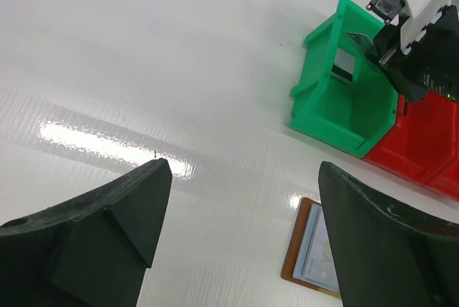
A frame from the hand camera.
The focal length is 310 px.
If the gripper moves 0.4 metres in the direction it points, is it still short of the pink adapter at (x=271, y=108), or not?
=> Not in frame.
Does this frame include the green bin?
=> Yes.
